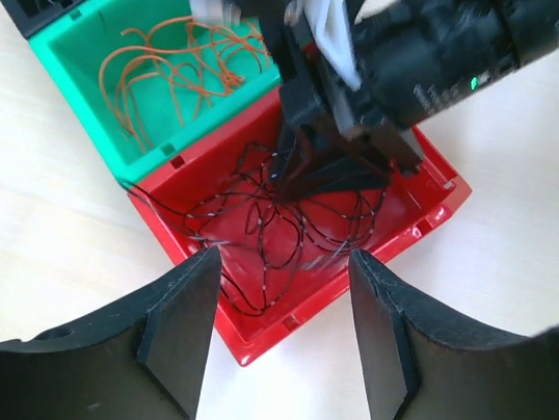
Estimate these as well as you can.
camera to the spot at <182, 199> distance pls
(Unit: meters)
Roughly 0.268 m from the viewpoint.

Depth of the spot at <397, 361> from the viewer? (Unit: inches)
That's 3.1 in.

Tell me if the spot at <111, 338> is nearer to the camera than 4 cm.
no

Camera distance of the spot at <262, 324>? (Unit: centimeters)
It's about 28.6 cm away.

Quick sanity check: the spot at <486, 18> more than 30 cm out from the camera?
no

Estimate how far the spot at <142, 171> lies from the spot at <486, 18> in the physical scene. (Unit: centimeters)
It comes to 18.9 cm.

